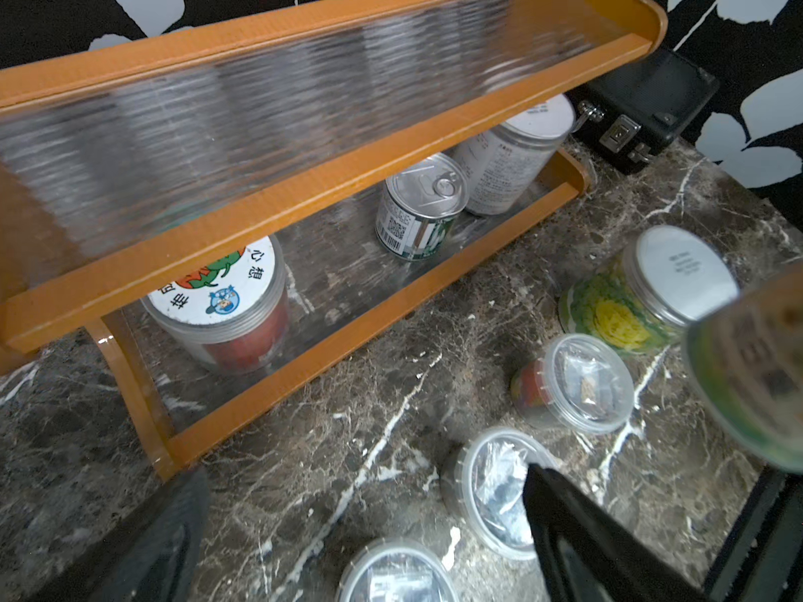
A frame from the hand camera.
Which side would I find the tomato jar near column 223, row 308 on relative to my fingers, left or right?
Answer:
Should be left.
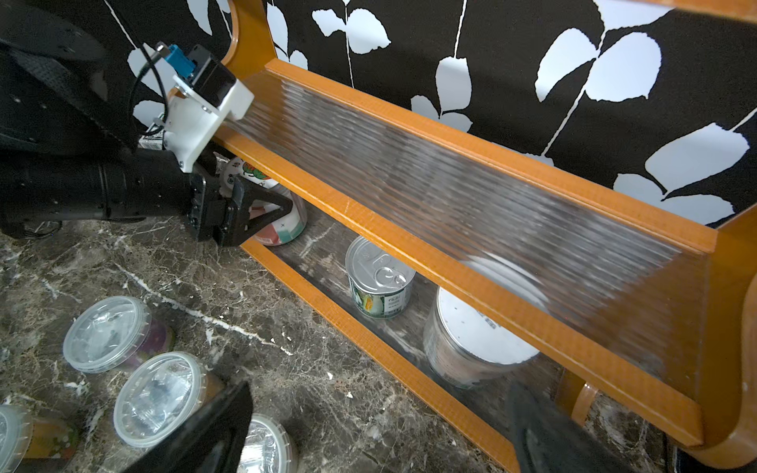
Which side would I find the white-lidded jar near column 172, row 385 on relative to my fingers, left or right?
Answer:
Should be left.
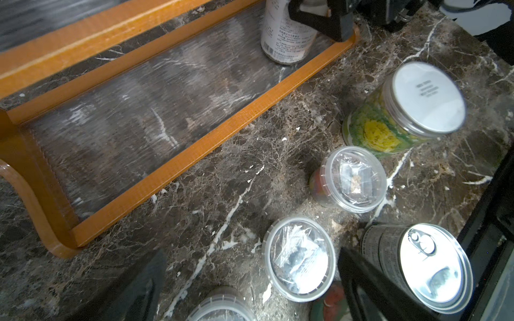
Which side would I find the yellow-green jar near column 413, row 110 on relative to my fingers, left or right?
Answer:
Should be right.
